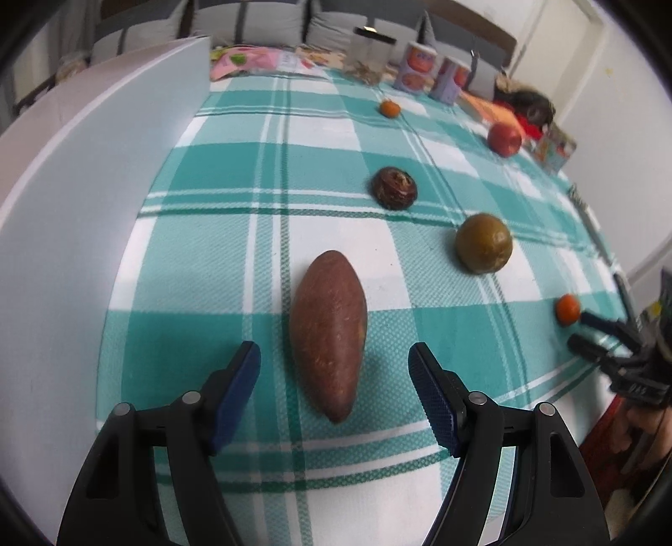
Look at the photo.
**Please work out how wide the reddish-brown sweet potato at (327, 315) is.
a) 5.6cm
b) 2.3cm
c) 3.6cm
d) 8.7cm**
c

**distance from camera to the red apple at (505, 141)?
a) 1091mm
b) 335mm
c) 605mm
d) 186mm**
b

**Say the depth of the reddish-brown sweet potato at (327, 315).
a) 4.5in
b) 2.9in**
a

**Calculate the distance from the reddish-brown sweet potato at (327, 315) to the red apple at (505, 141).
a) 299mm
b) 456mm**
b

